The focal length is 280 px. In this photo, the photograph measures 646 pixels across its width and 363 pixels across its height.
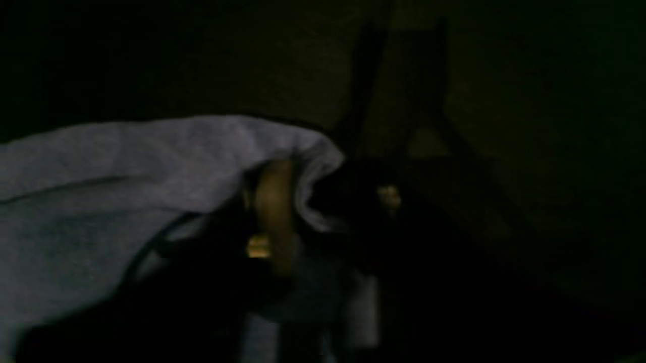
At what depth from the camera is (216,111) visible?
0.120m

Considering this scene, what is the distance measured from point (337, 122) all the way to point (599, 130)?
10.0cm

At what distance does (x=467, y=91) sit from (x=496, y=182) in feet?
0.123

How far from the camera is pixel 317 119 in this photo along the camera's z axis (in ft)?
0.379

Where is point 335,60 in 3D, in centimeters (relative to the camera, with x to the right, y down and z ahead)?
(0.5, -5.1, 11.5)

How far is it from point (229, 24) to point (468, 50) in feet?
0.328

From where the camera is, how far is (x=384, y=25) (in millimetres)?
113

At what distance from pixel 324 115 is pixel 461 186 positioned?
6.2 cm

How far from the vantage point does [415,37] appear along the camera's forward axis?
11.2cm

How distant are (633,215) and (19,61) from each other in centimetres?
27.3

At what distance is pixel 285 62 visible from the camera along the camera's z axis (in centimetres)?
11.7

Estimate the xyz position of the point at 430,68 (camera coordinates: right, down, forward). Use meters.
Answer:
(0.043, -0.046, 0.111)

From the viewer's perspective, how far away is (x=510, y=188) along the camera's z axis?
10.7 centimetres

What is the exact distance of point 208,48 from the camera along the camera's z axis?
12.0 centimetres

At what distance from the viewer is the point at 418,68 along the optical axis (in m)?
0.111

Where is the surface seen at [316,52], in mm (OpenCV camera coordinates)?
(-3, -54, 116)

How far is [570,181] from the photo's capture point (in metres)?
0.105

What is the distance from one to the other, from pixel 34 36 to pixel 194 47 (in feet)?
0.271
